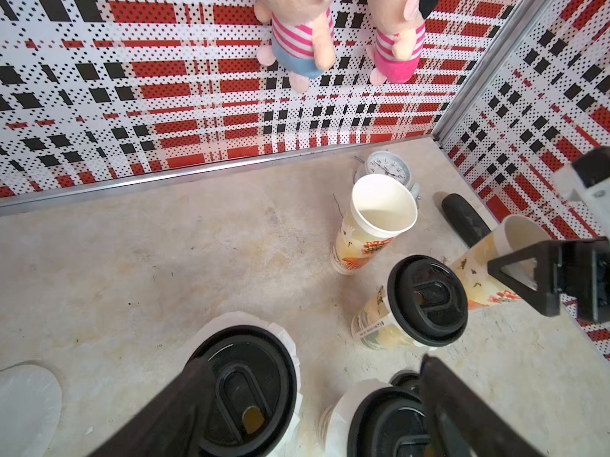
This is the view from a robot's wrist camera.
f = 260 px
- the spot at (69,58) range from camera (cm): 33.3
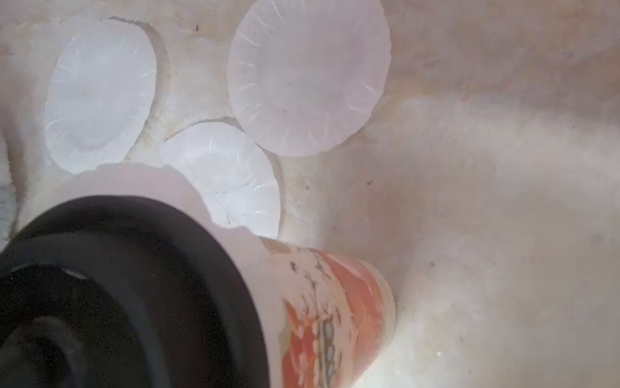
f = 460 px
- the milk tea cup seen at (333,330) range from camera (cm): 16.1
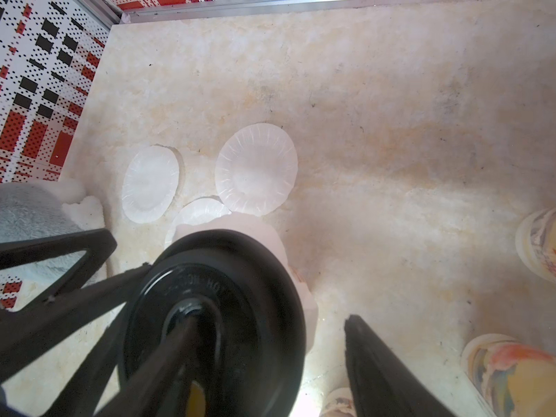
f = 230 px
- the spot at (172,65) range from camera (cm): 39.1
